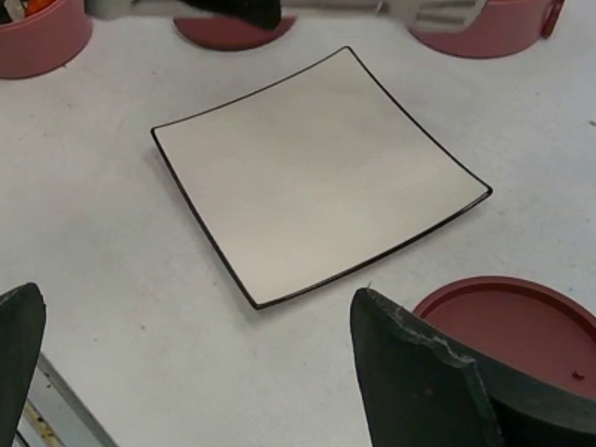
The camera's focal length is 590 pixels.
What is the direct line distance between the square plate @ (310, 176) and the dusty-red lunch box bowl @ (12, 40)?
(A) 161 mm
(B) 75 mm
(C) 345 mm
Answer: (C)
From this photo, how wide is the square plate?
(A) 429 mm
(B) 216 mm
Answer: (B)
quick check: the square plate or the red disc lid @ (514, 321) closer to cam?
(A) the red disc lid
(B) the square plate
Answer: (A)
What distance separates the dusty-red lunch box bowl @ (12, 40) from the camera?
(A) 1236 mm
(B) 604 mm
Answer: (B)
